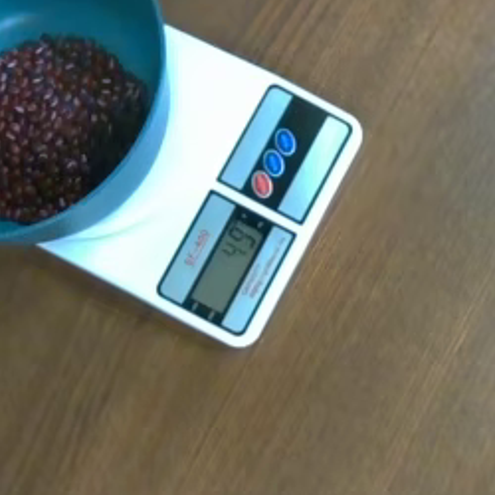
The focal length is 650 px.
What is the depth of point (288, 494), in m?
0.365
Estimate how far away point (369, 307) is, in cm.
37.9
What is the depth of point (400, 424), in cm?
36.8
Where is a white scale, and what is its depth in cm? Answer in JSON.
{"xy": [218, 220], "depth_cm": 36.7}
